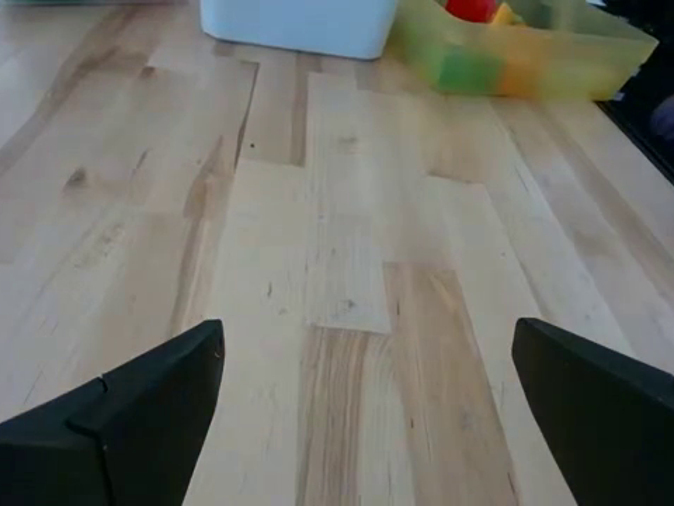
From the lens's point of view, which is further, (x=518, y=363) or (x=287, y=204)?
(x=287, y=204)

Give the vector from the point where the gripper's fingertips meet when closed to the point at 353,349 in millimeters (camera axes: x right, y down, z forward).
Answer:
(-1, 24, 97)

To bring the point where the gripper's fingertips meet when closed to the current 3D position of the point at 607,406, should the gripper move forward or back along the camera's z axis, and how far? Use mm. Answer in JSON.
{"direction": "back", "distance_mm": 34}

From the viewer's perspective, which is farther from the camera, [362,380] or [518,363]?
[362,380]

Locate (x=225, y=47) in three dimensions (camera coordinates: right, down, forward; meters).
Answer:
(-0.102, -0.188, 0.415)

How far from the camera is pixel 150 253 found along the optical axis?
22.3 cm

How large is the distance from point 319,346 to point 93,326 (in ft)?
0.316

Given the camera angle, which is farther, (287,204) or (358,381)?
(287,204)

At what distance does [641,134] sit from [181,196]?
45.2 cm

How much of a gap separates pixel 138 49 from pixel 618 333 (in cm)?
40.6

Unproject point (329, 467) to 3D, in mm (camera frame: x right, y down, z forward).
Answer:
(-3, 79, 167)

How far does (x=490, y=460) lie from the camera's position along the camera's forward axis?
0.595ft

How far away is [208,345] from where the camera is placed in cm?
9.5

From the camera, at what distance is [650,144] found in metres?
0.447

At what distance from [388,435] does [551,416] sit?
100 millimetres

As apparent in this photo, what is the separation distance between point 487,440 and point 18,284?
21.2cm

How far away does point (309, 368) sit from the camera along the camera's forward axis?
0.639 ft

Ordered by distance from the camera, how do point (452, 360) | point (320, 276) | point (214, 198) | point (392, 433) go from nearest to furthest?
point (392, 433), point (452, 360), point (320, 276), point (214, 198)

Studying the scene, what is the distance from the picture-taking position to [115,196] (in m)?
0.247

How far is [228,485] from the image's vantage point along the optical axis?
15.6 cm

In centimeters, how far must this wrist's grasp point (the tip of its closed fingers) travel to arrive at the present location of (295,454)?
8.4

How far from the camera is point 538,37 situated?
0.419 m

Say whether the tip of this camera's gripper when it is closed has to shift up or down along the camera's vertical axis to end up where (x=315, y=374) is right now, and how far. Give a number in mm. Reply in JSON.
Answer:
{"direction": "down", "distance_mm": 32}

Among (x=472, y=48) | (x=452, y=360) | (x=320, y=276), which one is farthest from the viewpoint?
(x=472, y=48)

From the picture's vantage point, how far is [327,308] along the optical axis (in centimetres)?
22.1

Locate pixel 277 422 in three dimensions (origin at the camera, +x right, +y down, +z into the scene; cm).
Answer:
(-2.3, 6.6, 17.5)

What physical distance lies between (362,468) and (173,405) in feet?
0.366
